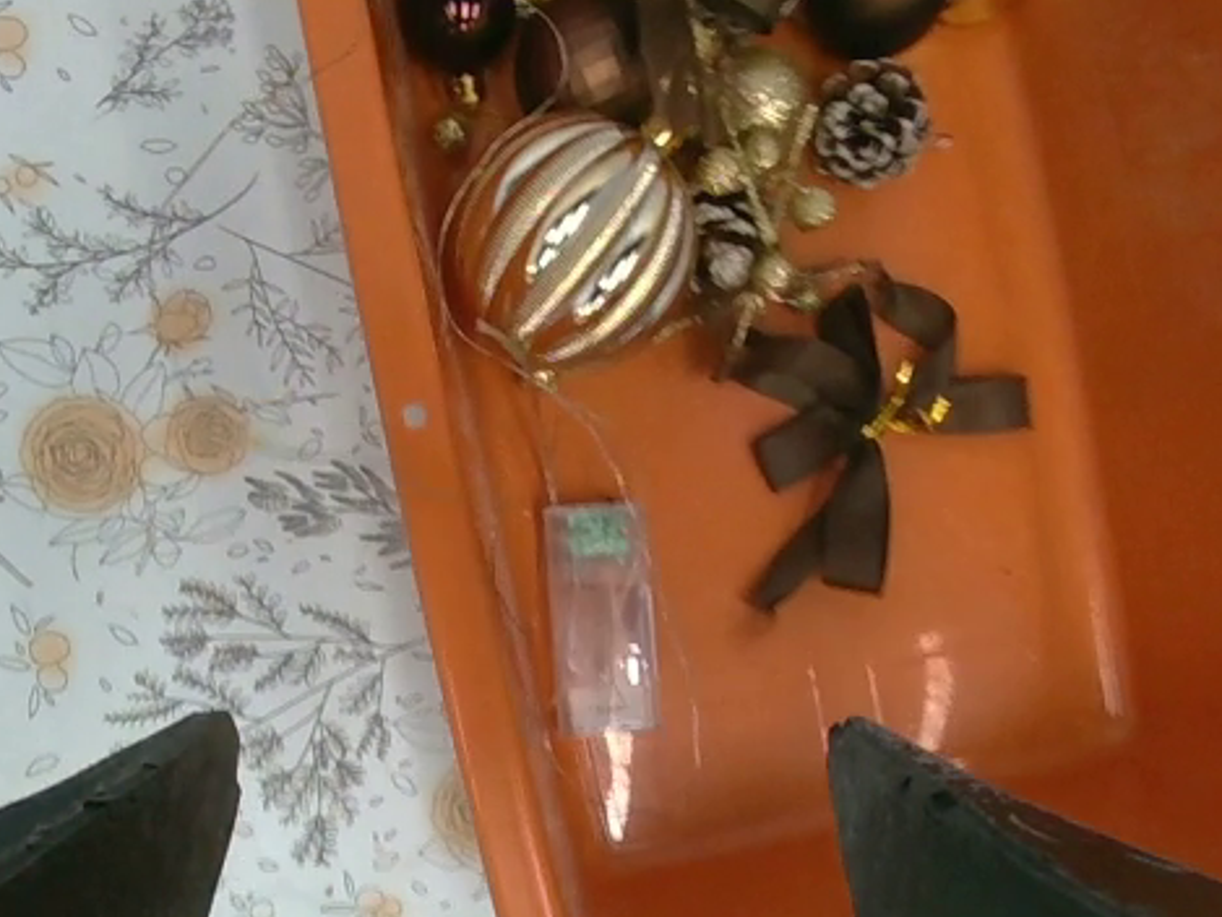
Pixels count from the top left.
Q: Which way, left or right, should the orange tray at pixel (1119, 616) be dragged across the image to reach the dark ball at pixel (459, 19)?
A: left
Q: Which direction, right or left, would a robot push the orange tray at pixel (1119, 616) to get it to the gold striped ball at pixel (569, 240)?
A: left
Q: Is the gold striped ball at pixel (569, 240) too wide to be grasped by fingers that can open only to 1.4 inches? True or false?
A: true
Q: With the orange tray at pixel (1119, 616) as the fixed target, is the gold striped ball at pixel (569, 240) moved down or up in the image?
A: down
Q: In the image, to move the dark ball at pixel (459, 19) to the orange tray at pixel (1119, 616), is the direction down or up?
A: down
